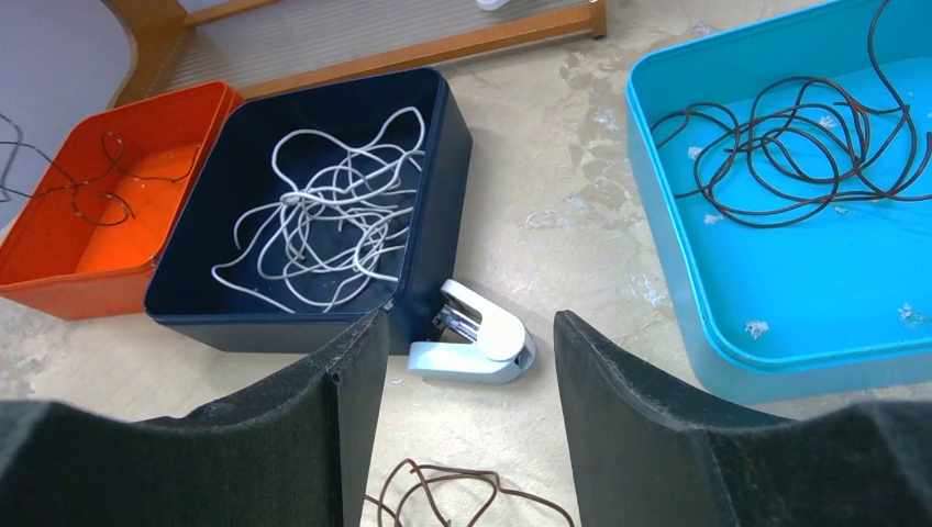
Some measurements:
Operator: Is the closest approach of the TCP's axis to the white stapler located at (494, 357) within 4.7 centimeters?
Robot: no
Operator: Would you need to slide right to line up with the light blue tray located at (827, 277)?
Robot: yes
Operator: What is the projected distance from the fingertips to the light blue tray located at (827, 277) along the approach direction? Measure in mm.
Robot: 64
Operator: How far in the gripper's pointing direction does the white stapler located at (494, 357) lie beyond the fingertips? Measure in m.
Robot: 0.04
